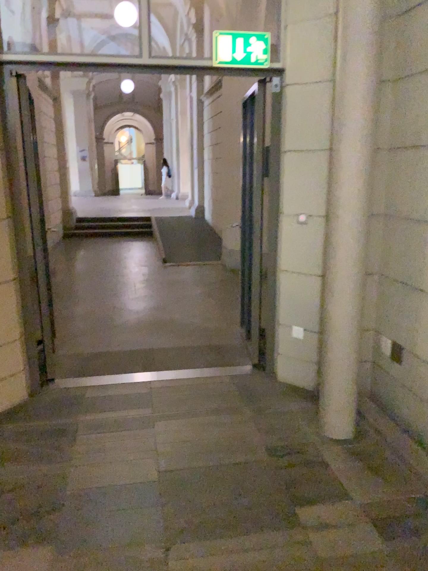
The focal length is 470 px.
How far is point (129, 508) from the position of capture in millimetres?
2186

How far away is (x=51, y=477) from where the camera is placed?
7.88 ft

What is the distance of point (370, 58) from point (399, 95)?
306 mm

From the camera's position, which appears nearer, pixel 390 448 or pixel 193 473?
pixel 193 473

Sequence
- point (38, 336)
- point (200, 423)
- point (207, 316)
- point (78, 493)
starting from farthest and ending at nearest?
point (207, 316) > point (38, 336) > point (200, 423) > point (78, 493)

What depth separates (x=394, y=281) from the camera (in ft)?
9.67

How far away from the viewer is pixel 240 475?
2.42 metres

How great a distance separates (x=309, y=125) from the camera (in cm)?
302

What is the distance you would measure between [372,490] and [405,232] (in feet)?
4.80

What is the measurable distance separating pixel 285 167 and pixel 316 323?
1.07 meters

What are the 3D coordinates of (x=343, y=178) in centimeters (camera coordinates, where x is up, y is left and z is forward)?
(52, -67, 244)

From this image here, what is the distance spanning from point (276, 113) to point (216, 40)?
2.00 feet

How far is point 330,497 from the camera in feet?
7.40

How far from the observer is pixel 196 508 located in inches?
86.1

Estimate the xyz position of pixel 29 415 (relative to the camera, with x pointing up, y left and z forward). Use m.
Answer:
(-0.86, 1.16, 3.00)

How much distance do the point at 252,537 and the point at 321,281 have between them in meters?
1.37

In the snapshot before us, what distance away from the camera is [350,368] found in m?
2.64

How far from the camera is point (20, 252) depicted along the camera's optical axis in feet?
10.3

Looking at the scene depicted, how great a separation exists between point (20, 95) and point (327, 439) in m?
2.79

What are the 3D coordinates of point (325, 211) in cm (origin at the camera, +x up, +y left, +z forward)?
(37, -61, 258)

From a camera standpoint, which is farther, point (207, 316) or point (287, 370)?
point (207, 316)

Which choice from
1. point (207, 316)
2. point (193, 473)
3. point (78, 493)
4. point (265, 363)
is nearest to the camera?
point (78, 493)

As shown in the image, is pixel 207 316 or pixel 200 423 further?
pixel 207 316
